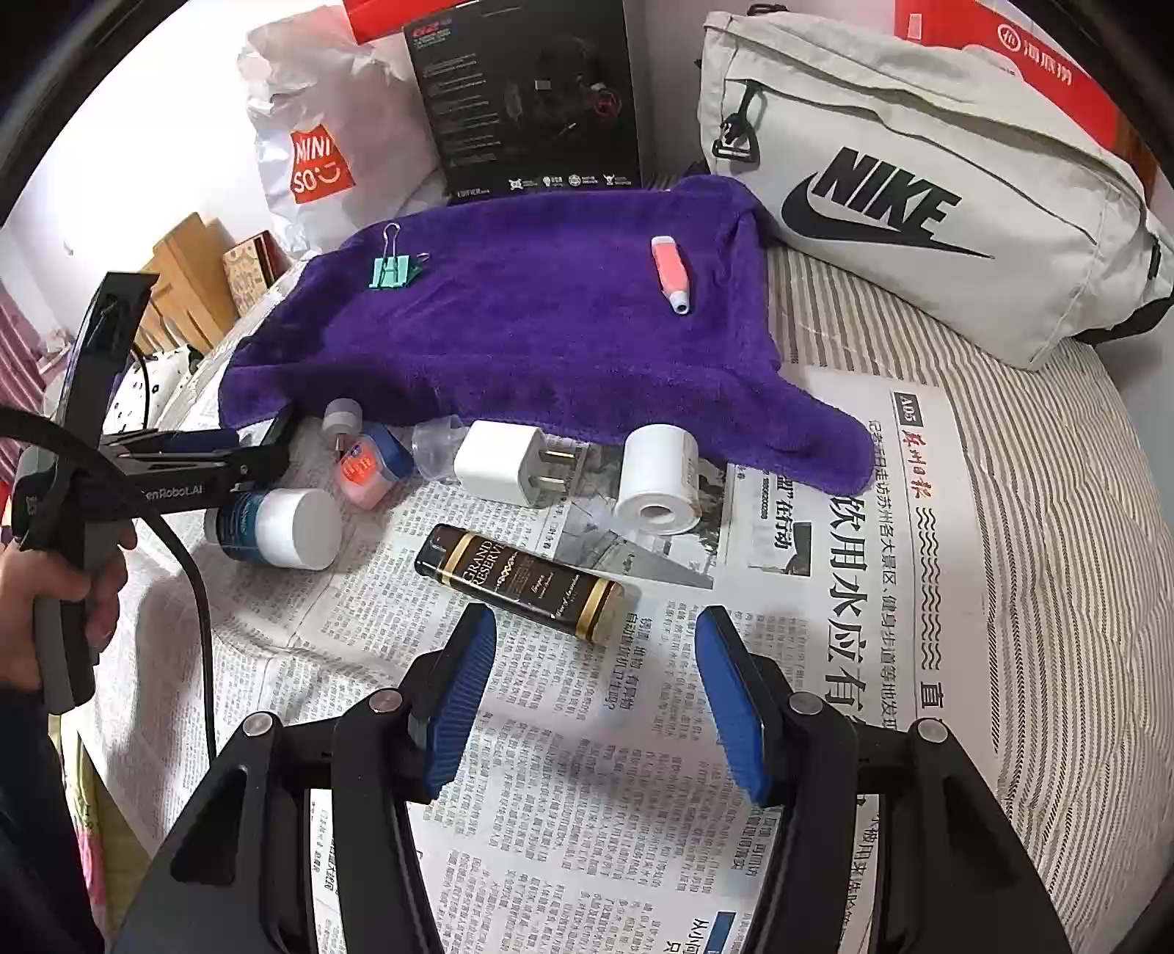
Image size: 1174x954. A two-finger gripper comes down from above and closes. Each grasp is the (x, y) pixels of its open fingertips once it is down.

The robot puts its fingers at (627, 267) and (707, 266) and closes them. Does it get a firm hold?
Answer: Yes

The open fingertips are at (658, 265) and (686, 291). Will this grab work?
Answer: No

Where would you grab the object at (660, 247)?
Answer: [[641, 278], [701, 275]]

